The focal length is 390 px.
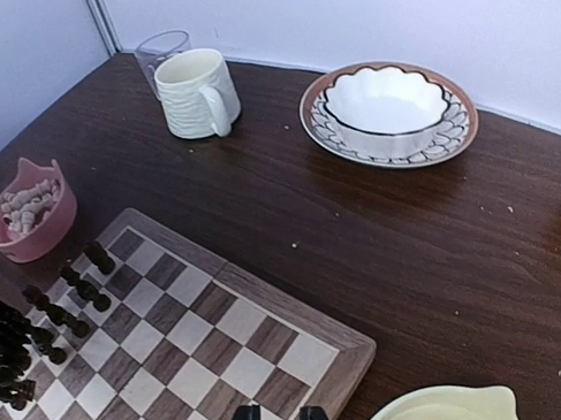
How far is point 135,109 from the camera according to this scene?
0.573 metres

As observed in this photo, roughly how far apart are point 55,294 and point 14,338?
23.9 centimetres

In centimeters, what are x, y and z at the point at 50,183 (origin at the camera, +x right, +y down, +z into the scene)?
(-29.5, -3.5, 44.1)

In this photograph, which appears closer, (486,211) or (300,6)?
(486,211)

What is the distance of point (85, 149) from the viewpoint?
1.729ft

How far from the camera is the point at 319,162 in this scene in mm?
433

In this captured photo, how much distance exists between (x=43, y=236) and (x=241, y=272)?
0.247m

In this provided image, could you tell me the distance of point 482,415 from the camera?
0.219 m

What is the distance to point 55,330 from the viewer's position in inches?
12.05

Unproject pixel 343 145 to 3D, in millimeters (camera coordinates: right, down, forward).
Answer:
(66, -67, 398)

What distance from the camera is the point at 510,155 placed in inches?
15.86

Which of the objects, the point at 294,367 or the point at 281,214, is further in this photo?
the point at 281,214

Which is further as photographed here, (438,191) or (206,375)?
(438,191)

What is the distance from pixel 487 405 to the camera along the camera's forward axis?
8.29 inches

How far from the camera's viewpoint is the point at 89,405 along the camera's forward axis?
0.257 m

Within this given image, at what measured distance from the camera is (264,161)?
1.469ft

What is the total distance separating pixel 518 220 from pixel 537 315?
0.106 m

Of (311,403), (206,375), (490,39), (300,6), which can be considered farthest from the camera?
(300,6)

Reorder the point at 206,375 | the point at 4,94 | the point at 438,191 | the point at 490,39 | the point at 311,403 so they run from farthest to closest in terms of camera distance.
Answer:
the point at 4,94 → the point at 490,39 → the point at 438,191 → the point at 206,375 → the point at 311,403

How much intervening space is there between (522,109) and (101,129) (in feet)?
2.028

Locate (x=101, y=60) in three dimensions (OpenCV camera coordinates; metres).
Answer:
(-0.408, -0.346, 0.789)

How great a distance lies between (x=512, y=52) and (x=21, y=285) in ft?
2.165

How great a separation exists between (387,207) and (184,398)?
10.08 inches
